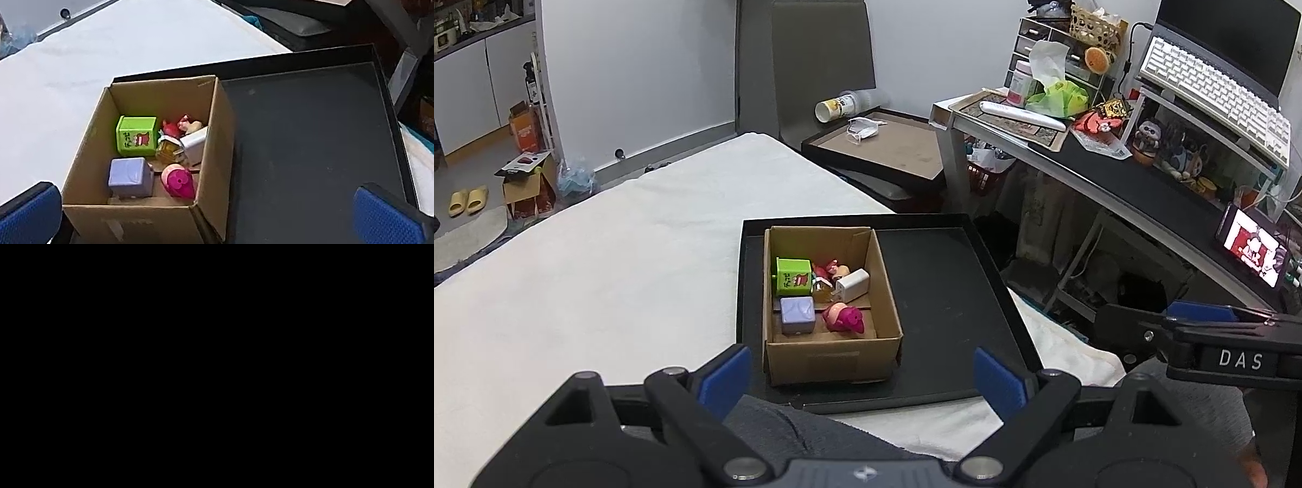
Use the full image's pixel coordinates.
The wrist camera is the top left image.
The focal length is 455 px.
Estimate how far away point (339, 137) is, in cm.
56.5
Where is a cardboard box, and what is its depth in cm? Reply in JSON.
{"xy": [144, 223], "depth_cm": 43.5}
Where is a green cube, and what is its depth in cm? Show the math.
Pixel: (136, 135)
Edge pixels: (115, 136), (159, 136)
Apparent size = 159 - 115 = 44 px
Physical size ≈ 5.8 cm
Distance = focal length * physical size / apparent size = 455 * 5.8 / 44 = 60.0 cm
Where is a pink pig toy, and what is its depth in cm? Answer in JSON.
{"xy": [179, 182], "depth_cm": 49.7}
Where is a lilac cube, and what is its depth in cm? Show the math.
Pixel: (129, 177)
Edge pixels: (108, 177), (153, 177)
Apparent size = 153 - 108 = 45 px
Physical size ≈ 5.5 cm
Distance = focal length * physical size / apparent size = 455 * 5.5 / 45 = 55.6 cm
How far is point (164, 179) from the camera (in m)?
0.528
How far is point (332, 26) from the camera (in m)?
0.832
